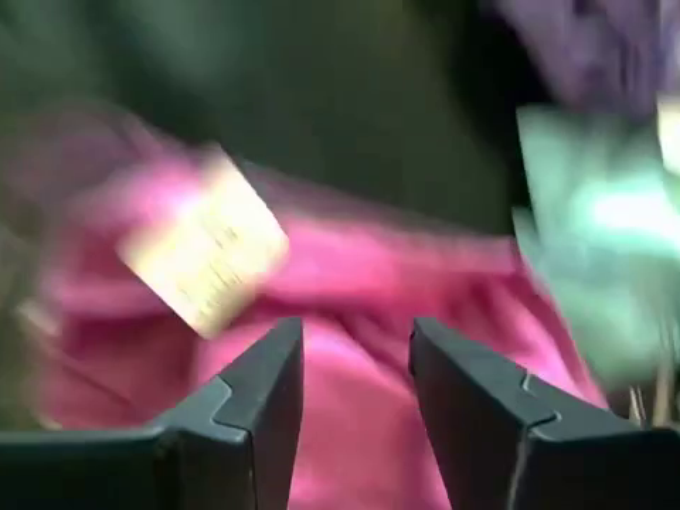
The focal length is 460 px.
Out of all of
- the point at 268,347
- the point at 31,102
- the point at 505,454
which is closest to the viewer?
the point at 505,454

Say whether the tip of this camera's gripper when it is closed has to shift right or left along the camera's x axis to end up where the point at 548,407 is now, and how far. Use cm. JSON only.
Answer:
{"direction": "right", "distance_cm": 2.3}

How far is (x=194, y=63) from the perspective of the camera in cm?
27.1

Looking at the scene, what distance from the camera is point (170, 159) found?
263 mm

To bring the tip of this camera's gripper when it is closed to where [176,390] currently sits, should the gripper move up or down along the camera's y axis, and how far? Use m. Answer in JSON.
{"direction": "down", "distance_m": 0.031}

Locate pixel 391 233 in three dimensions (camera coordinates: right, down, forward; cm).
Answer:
(3.0, -1.3, 27.4)

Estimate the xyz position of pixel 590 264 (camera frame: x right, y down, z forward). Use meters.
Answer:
(0.128, 0.005, 0.241)

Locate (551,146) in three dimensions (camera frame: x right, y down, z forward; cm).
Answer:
(12.2, -6.3, 27.1)

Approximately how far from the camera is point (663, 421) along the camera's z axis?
10.02 inches

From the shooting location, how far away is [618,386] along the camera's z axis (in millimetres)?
251

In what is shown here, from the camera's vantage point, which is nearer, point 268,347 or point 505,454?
point 505,454

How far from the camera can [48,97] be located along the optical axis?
0.846 ft

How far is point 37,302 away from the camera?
0.245m

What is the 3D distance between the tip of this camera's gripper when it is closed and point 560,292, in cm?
17.4

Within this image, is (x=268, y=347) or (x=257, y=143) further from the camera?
(x=257, y=143)

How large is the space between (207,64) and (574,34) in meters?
0.203

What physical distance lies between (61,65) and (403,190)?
215mm

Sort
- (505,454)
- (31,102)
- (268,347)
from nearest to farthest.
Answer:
(505,454) < (268,347) < (31,102)

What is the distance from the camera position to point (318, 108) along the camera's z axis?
27.7cm

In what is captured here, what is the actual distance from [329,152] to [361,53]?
67 mm

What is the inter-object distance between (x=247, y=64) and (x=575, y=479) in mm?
276

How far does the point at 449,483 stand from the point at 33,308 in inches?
9.78

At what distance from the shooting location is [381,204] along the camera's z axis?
27.6 centimetres

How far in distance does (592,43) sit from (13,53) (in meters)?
0.325

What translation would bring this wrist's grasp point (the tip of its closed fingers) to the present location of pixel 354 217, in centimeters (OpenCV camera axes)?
(0.3, -4.1, 16.3)

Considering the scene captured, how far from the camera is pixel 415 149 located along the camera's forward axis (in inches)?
11.10

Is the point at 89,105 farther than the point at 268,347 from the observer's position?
Yes
